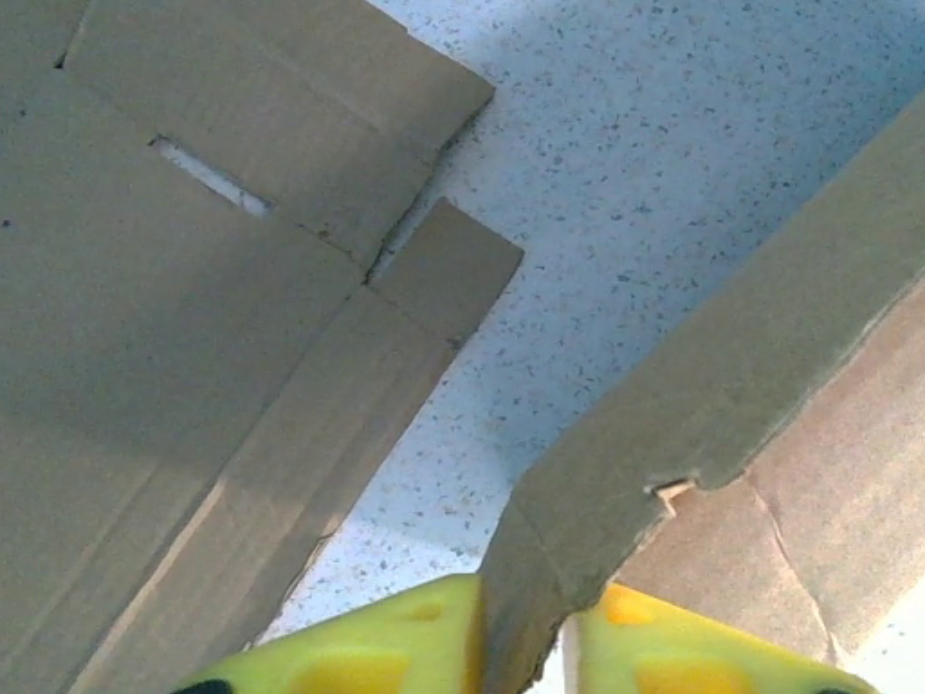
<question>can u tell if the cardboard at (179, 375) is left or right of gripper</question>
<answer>left</answer>
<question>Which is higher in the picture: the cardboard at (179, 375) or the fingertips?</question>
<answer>the cardboard at (179, 375)</answer>
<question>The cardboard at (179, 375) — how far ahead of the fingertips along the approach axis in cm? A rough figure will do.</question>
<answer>18</answer>
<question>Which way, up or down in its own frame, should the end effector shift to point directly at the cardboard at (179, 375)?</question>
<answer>down</answer>
